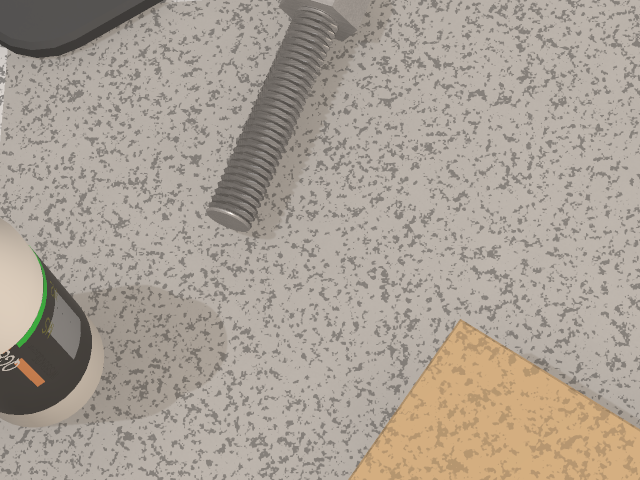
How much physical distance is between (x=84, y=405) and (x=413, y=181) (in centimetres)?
12.9

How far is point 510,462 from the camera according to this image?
1.729 ft

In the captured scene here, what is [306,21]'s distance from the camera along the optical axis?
2.012ft

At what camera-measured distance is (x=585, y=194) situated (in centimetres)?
59.6

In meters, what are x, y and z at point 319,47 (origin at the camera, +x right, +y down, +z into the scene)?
(0.000, -0.063, 0.611)

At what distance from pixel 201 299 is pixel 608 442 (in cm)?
14.8

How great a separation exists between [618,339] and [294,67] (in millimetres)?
137

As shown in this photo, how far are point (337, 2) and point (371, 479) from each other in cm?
16.5

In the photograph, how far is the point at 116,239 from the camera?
0.62 meters

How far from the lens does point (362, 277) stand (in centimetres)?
59.7

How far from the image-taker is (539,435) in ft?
1.73

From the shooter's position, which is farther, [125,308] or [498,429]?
[125,308]

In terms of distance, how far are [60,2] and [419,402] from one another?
0.20m

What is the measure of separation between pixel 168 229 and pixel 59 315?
71 millimetres

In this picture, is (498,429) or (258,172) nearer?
(498,429)

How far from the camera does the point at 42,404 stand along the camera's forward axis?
577 mm

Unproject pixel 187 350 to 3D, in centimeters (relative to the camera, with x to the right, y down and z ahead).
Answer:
(-4.3, 3.5, 59.8)

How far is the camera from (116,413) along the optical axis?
0.59 m

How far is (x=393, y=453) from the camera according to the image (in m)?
0.53

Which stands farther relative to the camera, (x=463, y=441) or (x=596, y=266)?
(x=596, y=266)

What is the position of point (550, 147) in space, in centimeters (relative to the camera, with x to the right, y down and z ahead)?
(7.5, -3.0, 60.4)
